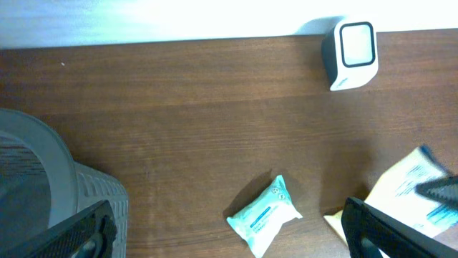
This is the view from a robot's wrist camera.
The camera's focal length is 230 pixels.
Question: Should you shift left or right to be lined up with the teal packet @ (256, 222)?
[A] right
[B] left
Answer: [A]

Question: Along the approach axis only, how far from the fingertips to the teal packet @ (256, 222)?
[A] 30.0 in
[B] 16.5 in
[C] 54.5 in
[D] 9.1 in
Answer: [D]

